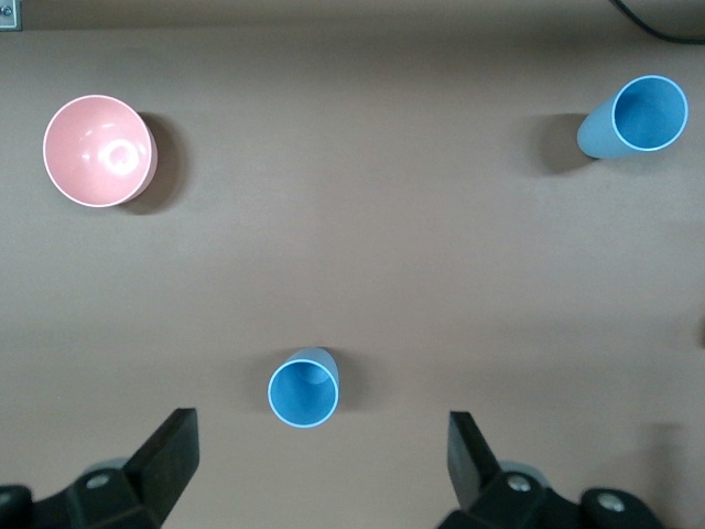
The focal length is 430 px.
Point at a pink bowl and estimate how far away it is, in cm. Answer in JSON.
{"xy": [99, 143], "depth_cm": 54.9}
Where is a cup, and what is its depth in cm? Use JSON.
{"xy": [642, 118], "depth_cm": 49.7}
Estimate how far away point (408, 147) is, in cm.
55.4
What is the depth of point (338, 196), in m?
0.561
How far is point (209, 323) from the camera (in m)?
0.579
